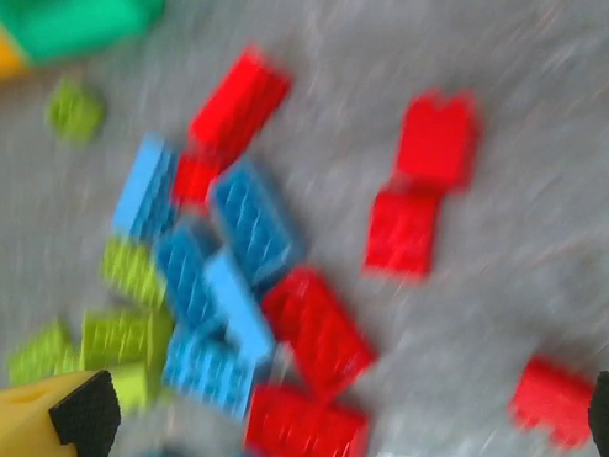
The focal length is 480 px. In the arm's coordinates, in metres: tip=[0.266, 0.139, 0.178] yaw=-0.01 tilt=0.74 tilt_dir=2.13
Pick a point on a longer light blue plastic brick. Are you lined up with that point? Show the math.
Longer light blue plastic brick: at (143, 216)
Going straight down, the gripper lands at: (497, 325)
Gap right in the picture: about -0.212 m
Gap up in the picture: about 0.064 m
Picture right, in the arm's axes = (cos(yaw), sin(yaw)) = (cos(-0.01), sin(-0.01)) = (1.000, -0.010)
Picture up, in the arm's axes = (-sin(yaw), cos(yaw)) = (0.010, 1.000)
Move = gap right * picture right + gap up * picture up = -0.212 * (1.000, -0.010) + 0.064 * (0.010, 1.000) = (-0.211, 0.066) m
New position = tip + move = (0.266, 0.139) + (-0.211, 0.066) = (0.055, 0.205) m
Distance to move = sqrt((-0.211)^2 + 0.066^2) = 0.221 m
Lined up (within 0.02 m)? 0.221 >= 0.02, so no
